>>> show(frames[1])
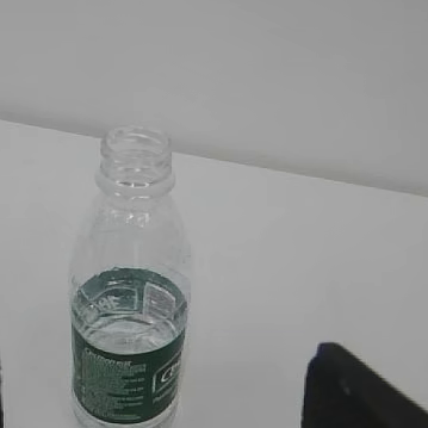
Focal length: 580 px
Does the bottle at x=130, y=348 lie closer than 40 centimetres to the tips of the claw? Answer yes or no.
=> Yes
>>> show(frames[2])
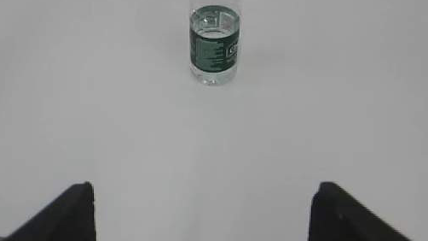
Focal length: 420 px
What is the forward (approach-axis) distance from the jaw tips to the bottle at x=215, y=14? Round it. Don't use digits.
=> Thirty-five centimetres
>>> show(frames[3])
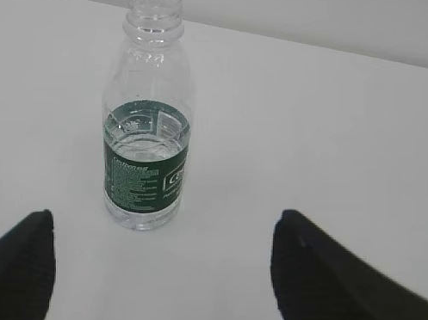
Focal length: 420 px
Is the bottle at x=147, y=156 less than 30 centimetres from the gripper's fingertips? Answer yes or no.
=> Yes
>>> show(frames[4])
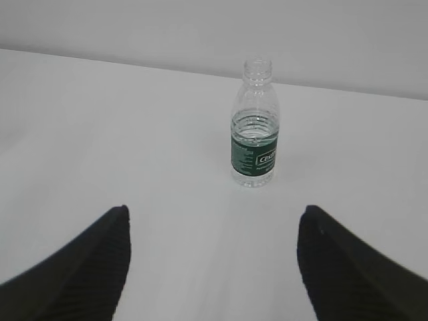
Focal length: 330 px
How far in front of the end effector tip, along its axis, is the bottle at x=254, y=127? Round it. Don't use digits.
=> Twenty-five centimetres
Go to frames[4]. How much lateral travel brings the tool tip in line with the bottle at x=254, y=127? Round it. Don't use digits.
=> Right by five centimetres
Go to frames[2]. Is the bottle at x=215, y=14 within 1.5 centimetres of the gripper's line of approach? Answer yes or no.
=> No
